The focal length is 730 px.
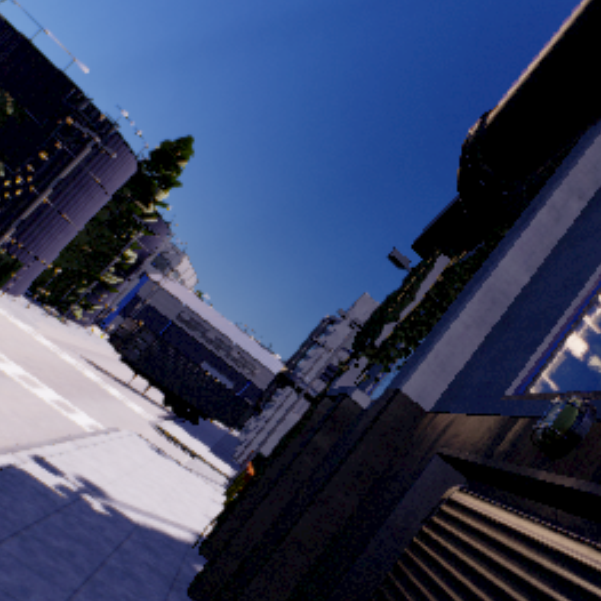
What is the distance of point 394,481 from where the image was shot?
811 cm

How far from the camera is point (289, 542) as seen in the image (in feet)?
28.9

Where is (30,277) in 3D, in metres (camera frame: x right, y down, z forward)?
(-17.10, -1.02, 54.04)

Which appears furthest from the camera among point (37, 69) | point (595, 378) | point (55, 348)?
point (37, 69)

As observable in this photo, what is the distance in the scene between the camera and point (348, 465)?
8.98m

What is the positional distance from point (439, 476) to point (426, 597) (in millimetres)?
1628

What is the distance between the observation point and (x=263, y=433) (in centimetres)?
5250

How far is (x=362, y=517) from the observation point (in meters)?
8.22

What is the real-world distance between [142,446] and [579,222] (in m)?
22.5

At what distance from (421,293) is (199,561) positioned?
8720 millimetres

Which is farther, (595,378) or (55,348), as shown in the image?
(55,348)

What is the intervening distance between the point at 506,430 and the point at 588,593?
92.8 inches

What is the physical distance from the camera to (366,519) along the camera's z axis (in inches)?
313

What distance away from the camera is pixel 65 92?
48.2 metres

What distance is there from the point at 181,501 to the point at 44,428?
4.45 meters

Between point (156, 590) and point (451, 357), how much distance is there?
25.3 feet

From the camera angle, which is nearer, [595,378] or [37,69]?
[595,378]

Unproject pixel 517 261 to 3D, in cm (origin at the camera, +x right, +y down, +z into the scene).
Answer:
(289, -51, 947)

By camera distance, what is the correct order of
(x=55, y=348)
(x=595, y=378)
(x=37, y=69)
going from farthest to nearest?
1. (x=37, y=69)
2. (x=55, y=348)
3. (x=595, y=378)

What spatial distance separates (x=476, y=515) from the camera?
19.2ft

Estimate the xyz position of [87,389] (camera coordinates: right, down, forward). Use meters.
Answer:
(-9.26, 4.31, 35.83)

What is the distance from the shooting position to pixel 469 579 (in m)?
5.07
